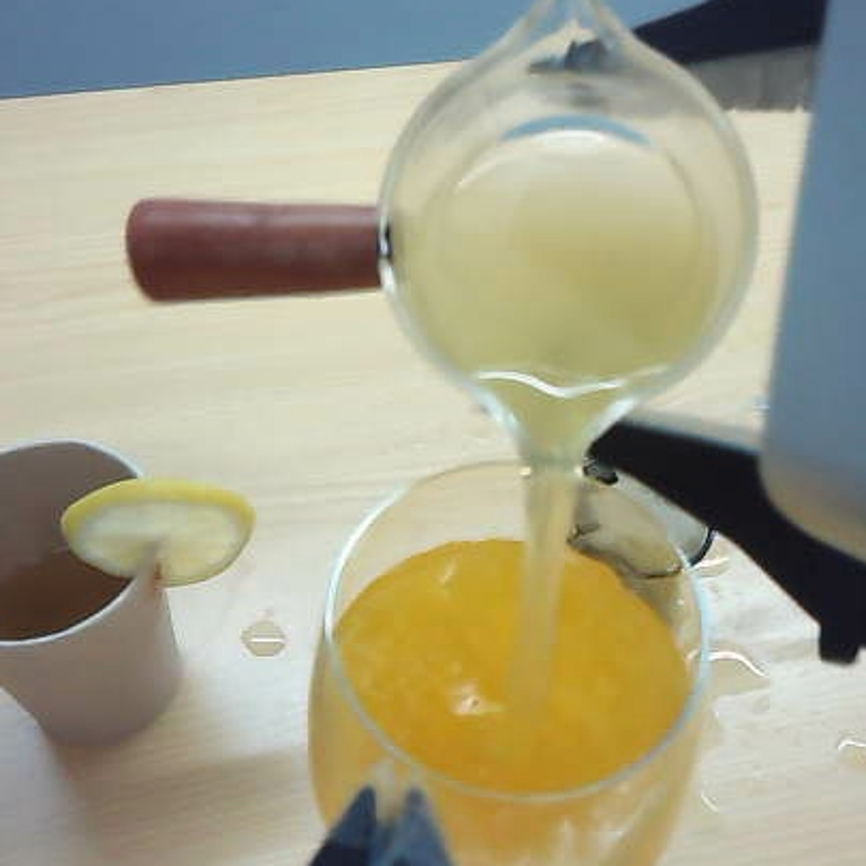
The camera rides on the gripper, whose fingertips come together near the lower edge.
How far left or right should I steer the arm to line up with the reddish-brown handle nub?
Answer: 4.2 cm left
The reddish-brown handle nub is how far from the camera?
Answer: 16.9 cm
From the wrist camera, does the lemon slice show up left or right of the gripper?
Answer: Left
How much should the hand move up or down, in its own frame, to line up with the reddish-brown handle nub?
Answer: 2.7 cm up
